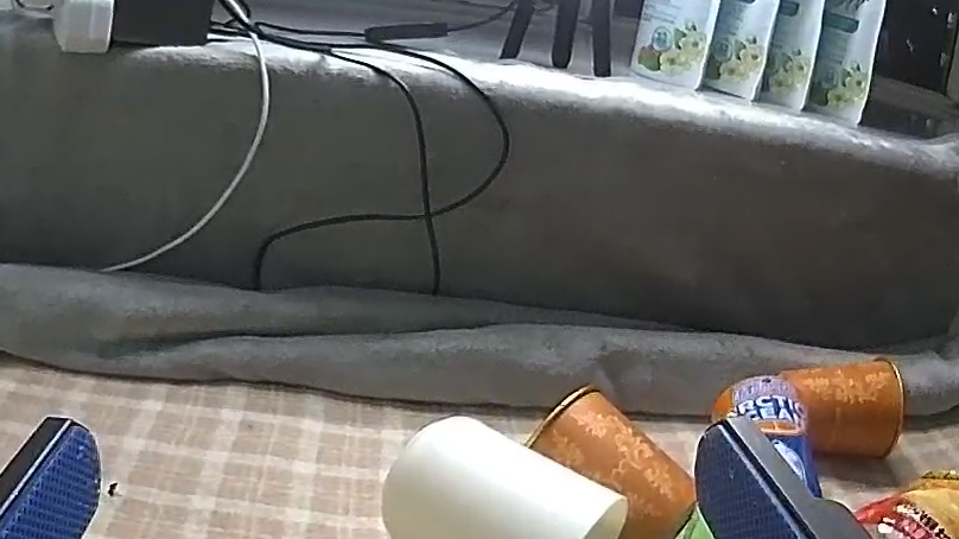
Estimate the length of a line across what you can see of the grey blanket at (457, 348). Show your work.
Actual size ≈ 6.8 cm
Edges: (453, 404), (461, 299)
Size in pixels = √((461 - 453)² + (404 - 299)²) = 105 px
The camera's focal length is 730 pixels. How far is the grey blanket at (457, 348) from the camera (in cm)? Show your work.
Distance from the camera = focal length × actual size / size in pixels = 730 × 6.8 / 105 = 47.3 cm
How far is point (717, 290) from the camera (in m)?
0.483
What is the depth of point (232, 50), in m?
0.430
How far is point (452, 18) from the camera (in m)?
1.144
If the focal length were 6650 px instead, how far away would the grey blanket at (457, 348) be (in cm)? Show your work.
Distance from the camera = focal length × actual size / size in pixels = 6650 × 6.8 / 105 = 430.7 cm
